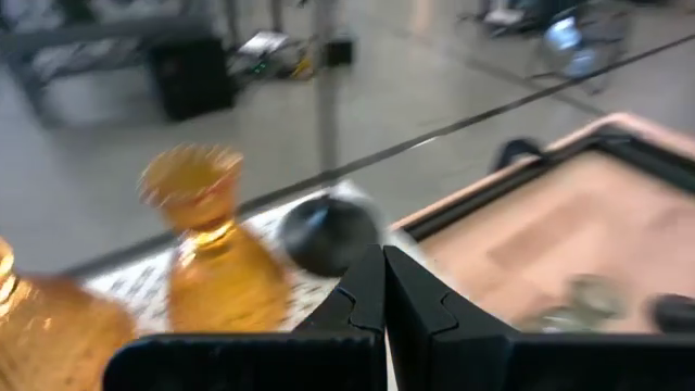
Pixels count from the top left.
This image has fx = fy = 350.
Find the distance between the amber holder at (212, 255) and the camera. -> About 0.16 m
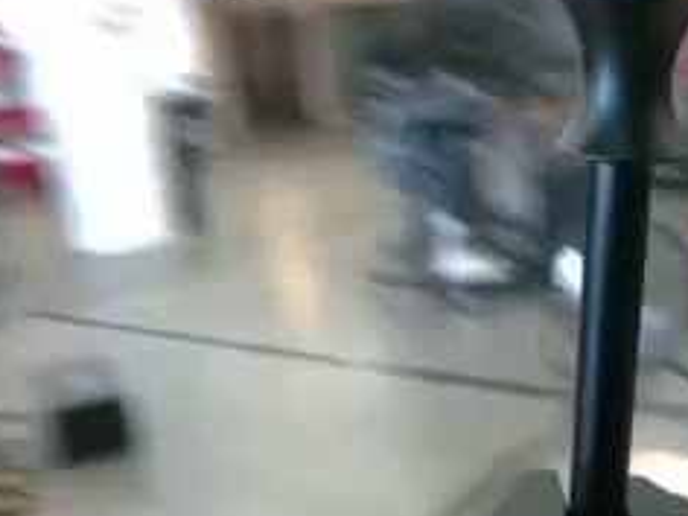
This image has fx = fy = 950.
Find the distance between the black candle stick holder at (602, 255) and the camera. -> About 0.09 m
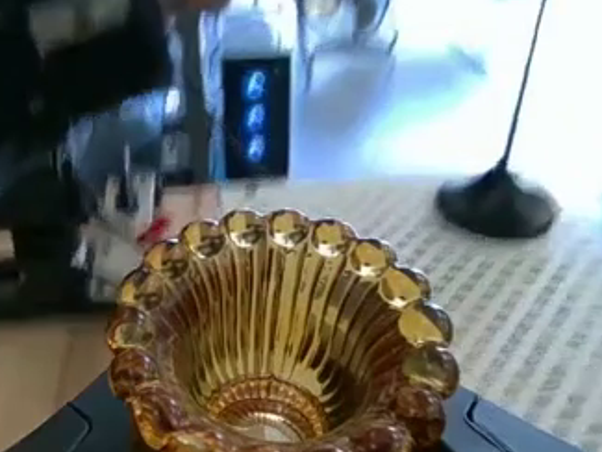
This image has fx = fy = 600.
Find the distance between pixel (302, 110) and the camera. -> About 2.74 m
